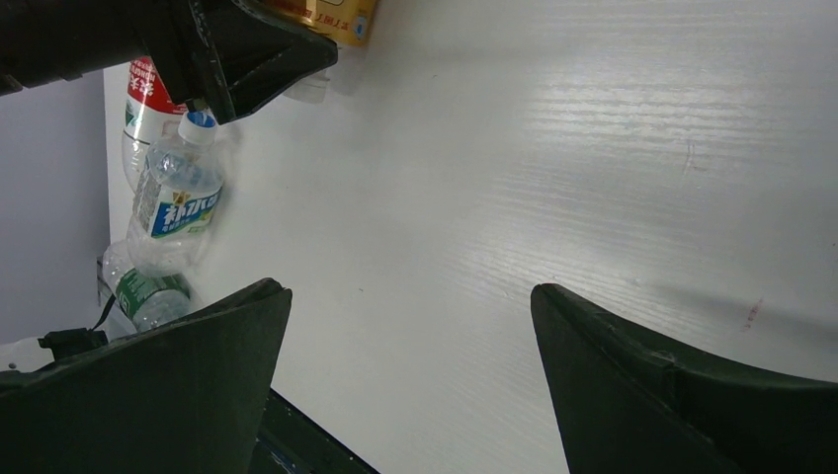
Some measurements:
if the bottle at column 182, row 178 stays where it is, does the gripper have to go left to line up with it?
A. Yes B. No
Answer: A.
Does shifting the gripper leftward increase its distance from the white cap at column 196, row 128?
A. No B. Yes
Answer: A.
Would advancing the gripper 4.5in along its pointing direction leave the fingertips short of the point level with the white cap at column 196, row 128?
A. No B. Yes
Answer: B.
